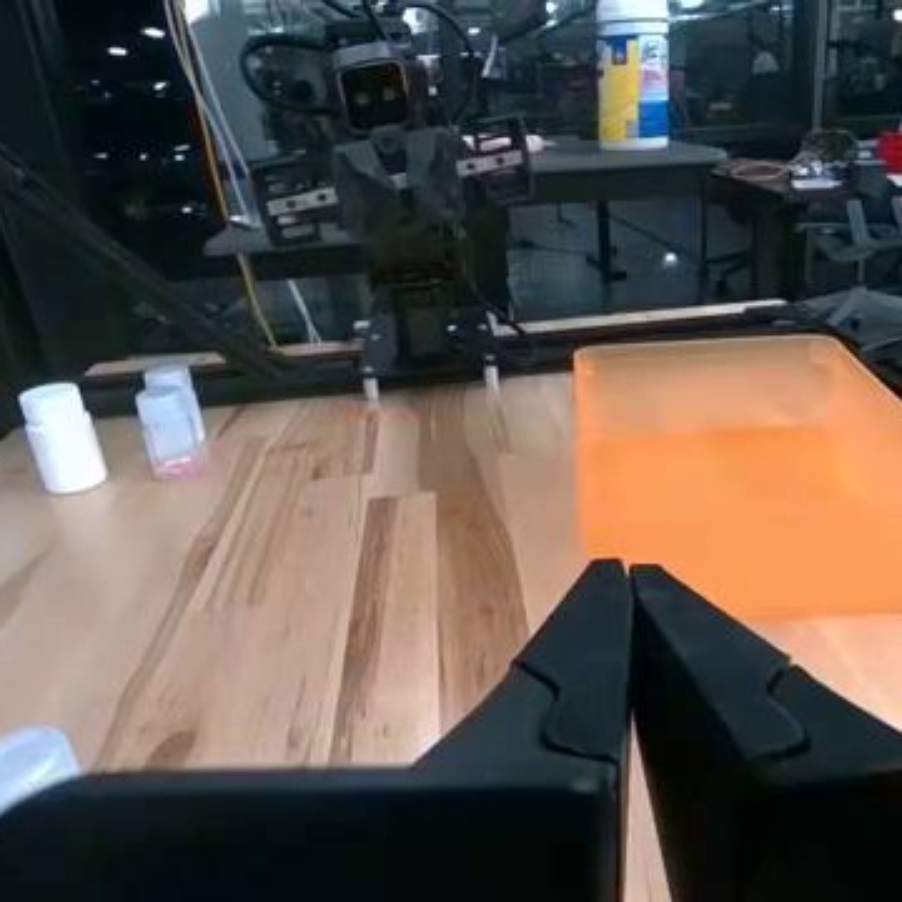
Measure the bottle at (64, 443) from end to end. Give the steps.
Physical span ≈ 7.4 cm
Edge pixels: (45, 386), (79, 488)
Apparent span = √((79 - 45)² + (488 - 386)²) = 108 px
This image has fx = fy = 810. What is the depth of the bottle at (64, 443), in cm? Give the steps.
Depth = focal length × physical span / apparent span = 810 × 7.4 / 108 = 55.5 cm
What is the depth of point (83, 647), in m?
0.402
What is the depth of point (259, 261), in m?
1.242
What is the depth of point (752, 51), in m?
3.210
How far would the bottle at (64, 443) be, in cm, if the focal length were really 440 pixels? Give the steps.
Depth = focal length × physical span / apparent span = 440 × 7.4 / 108 = 30.1 cm
